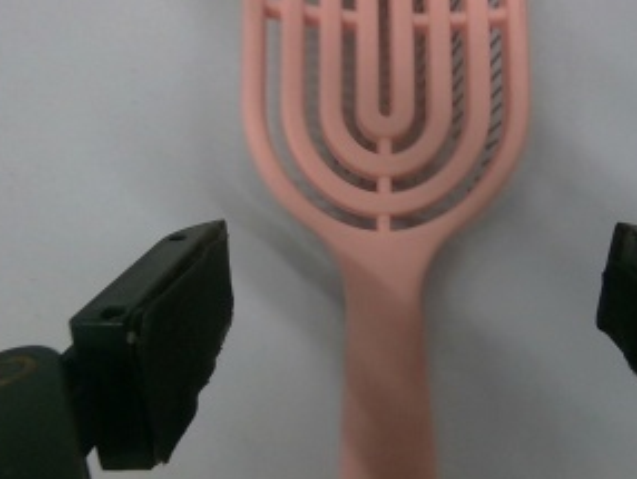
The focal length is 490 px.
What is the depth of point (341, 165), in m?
0.12
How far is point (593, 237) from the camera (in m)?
0.15
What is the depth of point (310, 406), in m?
0.14
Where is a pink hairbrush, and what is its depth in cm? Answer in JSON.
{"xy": [393, 34], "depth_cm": 12.1}
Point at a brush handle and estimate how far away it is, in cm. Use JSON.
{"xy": [388, 453], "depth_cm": 12.0}
